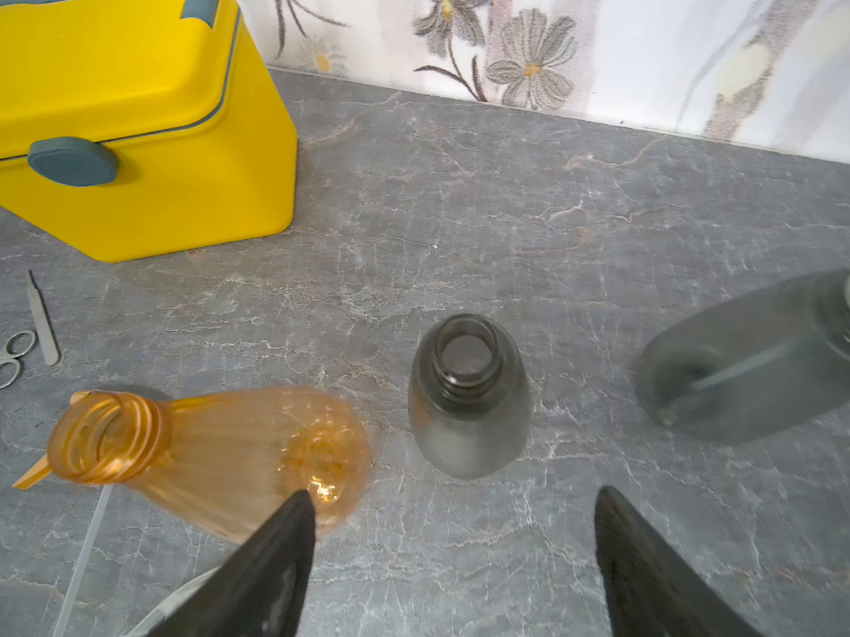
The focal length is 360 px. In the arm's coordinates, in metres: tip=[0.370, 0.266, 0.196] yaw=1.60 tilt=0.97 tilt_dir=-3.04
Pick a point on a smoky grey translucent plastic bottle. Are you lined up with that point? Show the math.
Smoky grey translucent plastic bottle: at (469, 401)
Spot straight below the gripper: (474, 519)
Gap right in the picture ≈ 0.004 m
Gap up in the picture ≈ 0.039 m
Picture right, in the arm's axes = (cos(yaw), sin(yaw)) = (cos(1.60), sin(1.60)) = (-0.029, 1.000)
Picture up, in the arm's axes = (-sin(yaw), cos(yaw)) = (-1.000, -0.029)
Move = gap right × picture right + gap up × picture up = 0.004 × (-0.029, 1.000) + 0.039 × (-1.000, -0.029) = (-0.039, 0.003) m
Target = tip + move = (0.370, 0.266) + (-0.039, 0.003) = (0.331, 0.269) m
Distance to move = √((-0.039)² + 0.003²) = 0.039 m
Lined up (within 0.02 m)? 0.039 ≥ 0.02, so no
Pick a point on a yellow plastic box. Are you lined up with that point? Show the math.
Yellow plastic box: at (108, 113)
Spot straight below the gripper: (474, 519)
Gap right in the picture ≈ -0.232 m
Gap up in the picture ≈ 0.218 m
Picture right, in the arm's axes = (cos(yaw), sin(yaw)) = (cos(1.60), sin(1.60)) = (-0.029, 1.000)
Picture up, in the arm's axes = (-sin(yaw), cos(yaw)) = (-1.000, -0.029)
Move = gap right × picture right + gap up × picture up = -0.232 × (-0.029, 1.000) + 0.218 × (-1.000, -0.029) = (-0.211, -0.238) m
Target = tip + move = (0.370, 0.266) + (-0.211, -0.238) = (0.159, 0.028) m
Distance to move = √((-0.211)² + (-0.238)²) = 0.318 m
Lined up (within 0.02 m)? 0.318 ≥ 0.02, so no
